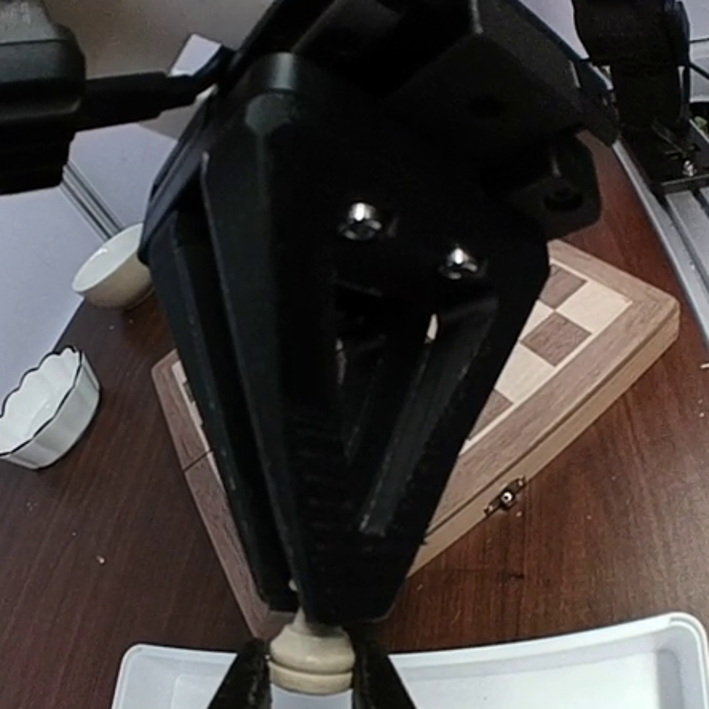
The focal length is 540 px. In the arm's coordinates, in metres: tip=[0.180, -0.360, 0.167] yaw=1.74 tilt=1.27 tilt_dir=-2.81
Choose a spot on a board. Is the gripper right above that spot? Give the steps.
Board: pixel (599, 328)
Spot straight below the gripper: (313, 663)
Error right in the image ≈ 0.110 m
Error up in the image ≈ 0.181 m
Image right, in the arm's axes = (cos(yaw), sin(yaw)) = (cos(1.74), sin(1.74)) = (-0.168, 0.986)
Image up, in the arm's axes = (-sin(yaw), cos(yaw)) = (-0.986, -0.168)
Move = error right × image right + error up × image up = 0.110 × (-0.168, 0.986) + 0.181 × (-0.986, -0.168) = (-0.197, 0.078) m
New position = tip + move = (0.180, -0.360) + (-0.197, 0.078) = (-0.017, -0.282) m
Length of the move = √((-0.197)² + 0.078²) = 0.212 m
Lined up (within 0.02 m)? 0.212 ≥ 0.02, so no
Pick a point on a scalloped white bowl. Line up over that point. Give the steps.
Scalloped white bowl: pixel (71, 400)
Spot straight below the gripper: (313, 663)
Error right in the image ≈ -0.309 m
Error up in the image ≈ 0.296 m
Image right, in the arm's axes = (cos(yaw), sin(yaw)) = (cos(1.74), sin(1.74)) = (-0.168, 0.986)
Image up, in the arm's axes = (-sin(yaw), cos(yaw)) = (-0.986, -0.168)
Move = error right × image right + error up × image up = -0.309 × (-0.168, 0.986) + 0.296 × (-0.986, -0.168) = (-0.240, -0.354) m
New position = tip + move = (0.180, -0.360) + (-0.240, -0.354) = (-0.060, -0.714) m
Length of the move = √((-0.240)² + (-0.354)²) = 0.428 m
Lined up before the move (within 0.02 m)? 0.428 ≥ 0.02, so no
